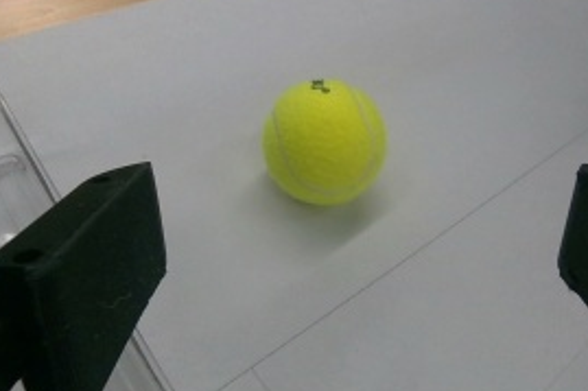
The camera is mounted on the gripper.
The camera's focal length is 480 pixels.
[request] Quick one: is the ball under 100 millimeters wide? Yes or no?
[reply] yes
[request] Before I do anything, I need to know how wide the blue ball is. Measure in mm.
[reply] No blue ball in view, so I can't say.
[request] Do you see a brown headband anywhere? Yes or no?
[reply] no
